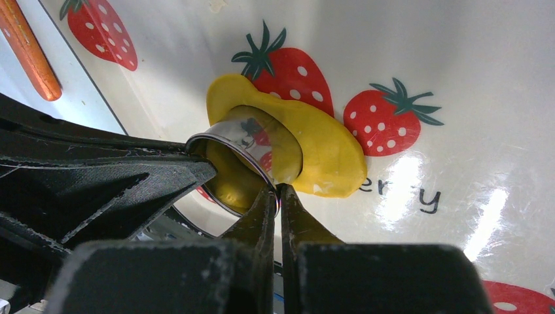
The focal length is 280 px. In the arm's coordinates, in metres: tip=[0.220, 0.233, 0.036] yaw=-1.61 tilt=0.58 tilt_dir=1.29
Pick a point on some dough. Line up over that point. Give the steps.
Dough: at (330, 154)
Spot straight below the gripper: (293, 173)
Error right in the image ≈ 0.017 m
Error up in the image ≈ 0.021 m
Image right, in the arm's axes = (cos(yaw), sin(yaw)) = (cos(-1.61), sin(-1.61)) = (-0.039, -0.999)
Image up, in the arm's axes = (-sin(yaw), cos(yaw)) = (0.999, -0.039)
Move = error right × image right + error up × image up = 0.017 × (-0.039, -0.999) + 0.021 × (0.999, -0.039) = (0.020, -0.018) m
Target = tip + move = (0.220, 0.233) + (0.020, -0.018) = (0.240, 0.215) m
Distance to move = √(0.020² + (-0.018)²) = 0.027 m
Lined up already (within 0.02 m)? 0.027 ≥ 0.02, so no
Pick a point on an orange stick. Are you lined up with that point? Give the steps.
Orange stick: at (27, 47)
Spot straight below the gripper: (293, 173)
Error right in the image ≈ -0.268 m
Error up in the image ≈ 0.017 m
Image right, in the arm's axes = (cos(yaw), sin(yaw)) = (cos(-1.61), sin(-1.61)) = (-0.039, -0.999)
Image up, in the arm's axes = (-sin(yaw), cos(yaw)) = (0.999, -0.039)
Move = error right × image right + error up × image up = -0.268 × (-0.039, -0.999) + 0.017 × (0.999, -0.039) = (0.027, 0.267) m
Target = tip + move = (0.220, 0.233) + (0.027, 0.267) = (0.247, 0.500) m
Distance to move = √(0.027² + 0.267²) = 0.268 m
Lined up (within 0.02 m)? 0.268 ≥ 0.02, so no
